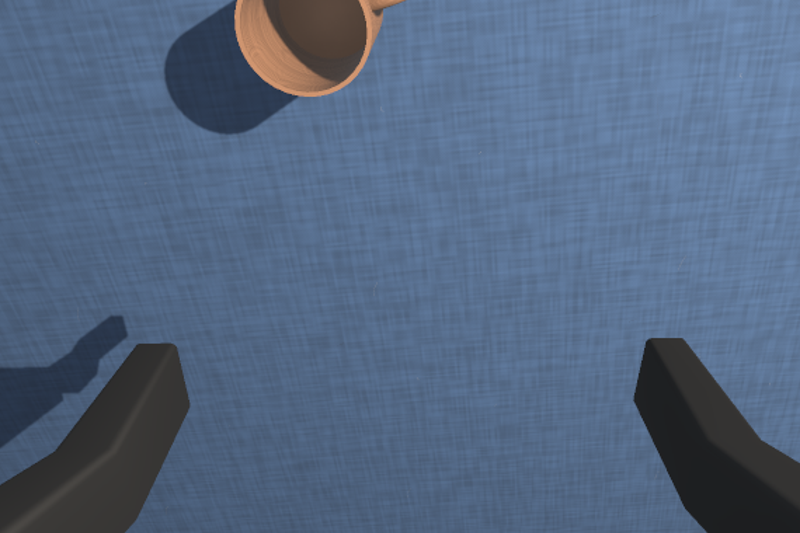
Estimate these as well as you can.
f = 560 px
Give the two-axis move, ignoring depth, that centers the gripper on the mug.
Left by 3.1 in, up by 1.1 in.
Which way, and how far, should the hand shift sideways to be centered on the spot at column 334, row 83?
Left by 2.0 in.
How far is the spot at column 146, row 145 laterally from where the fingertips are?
Left by 9.1 in.
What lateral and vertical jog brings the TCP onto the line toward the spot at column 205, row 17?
Left by 6.4 in, up by 1.1 in.
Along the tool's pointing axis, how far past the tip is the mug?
14.3 in.
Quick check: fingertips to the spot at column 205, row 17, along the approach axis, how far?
14.6 in.
